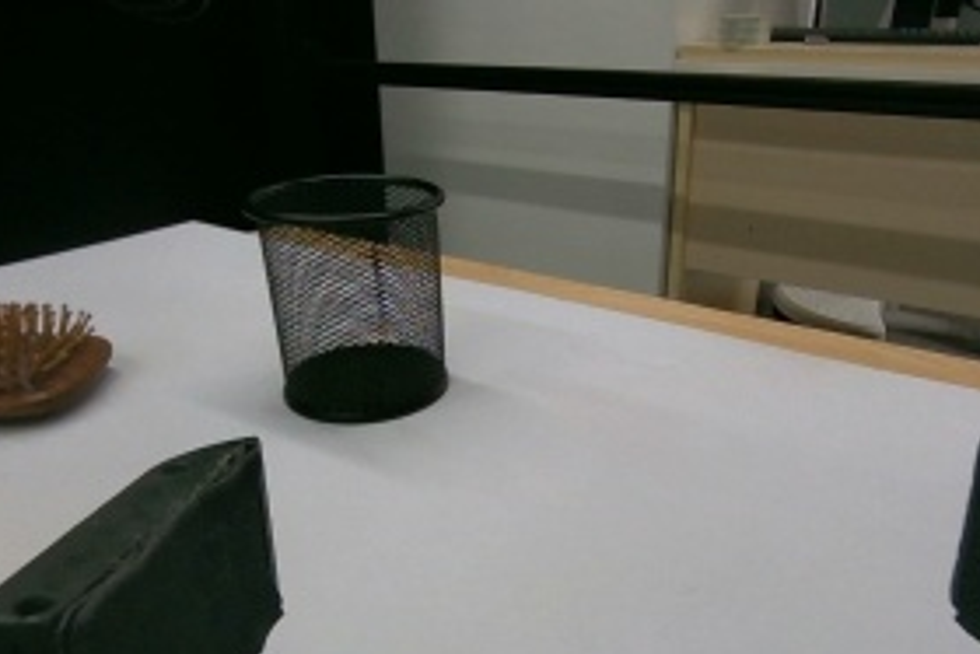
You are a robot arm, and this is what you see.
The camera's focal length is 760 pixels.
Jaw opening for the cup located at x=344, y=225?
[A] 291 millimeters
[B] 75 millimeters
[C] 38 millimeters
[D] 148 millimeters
B
